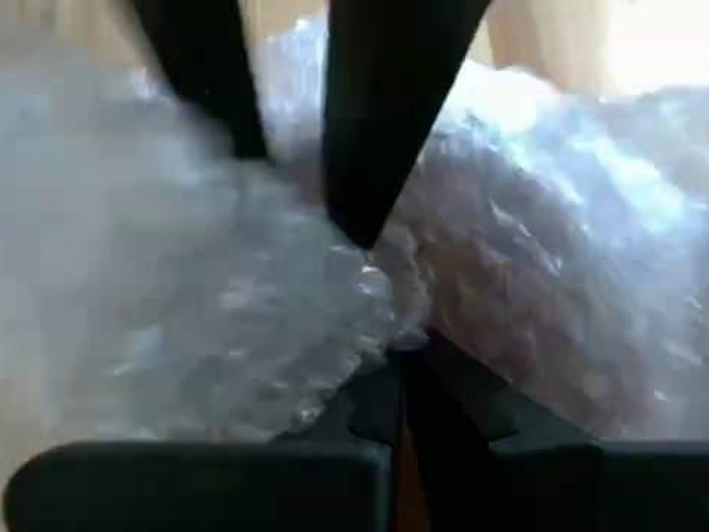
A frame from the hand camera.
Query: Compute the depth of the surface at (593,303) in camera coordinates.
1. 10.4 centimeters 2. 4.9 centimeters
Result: 1
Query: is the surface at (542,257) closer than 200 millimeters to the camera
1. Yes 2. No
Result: 1
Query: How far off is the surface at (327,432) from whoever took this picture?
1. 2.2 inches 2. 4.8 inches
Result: 1
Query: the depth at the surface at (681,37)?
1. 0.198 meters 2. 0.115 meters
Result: 1
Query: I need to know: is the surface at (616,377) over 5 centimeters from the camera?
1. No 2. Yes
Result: 2
